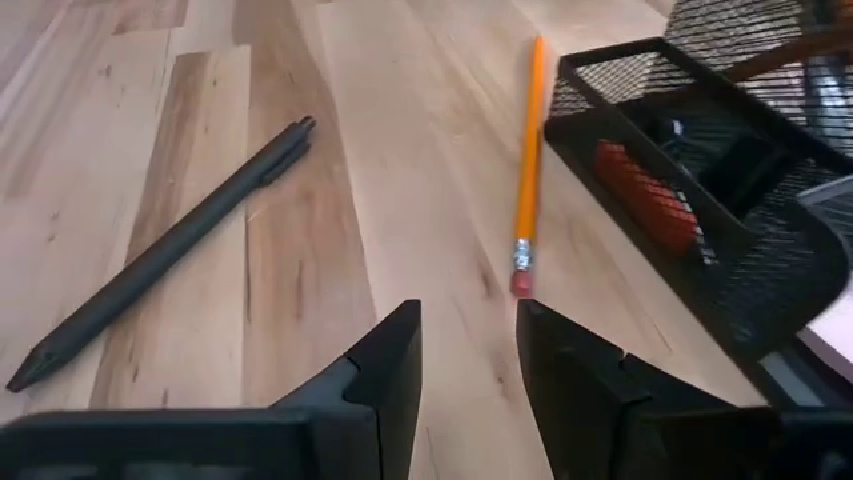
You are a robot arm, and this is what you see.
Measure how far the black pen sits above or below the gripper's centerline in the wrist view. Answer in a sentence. The vertical component of the black pen's offset from the gripper axis, in the wrist image, is 0.7 inches down.
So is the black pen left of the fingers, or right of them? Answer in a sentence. Relative to the gripper, the black pen is on the left.
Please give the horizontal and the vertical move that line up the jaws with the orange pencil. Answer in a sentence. Pointing the fingers straight at the orange pencil calls for a shift of 1.1 inches to the right and 0.6 inches up.
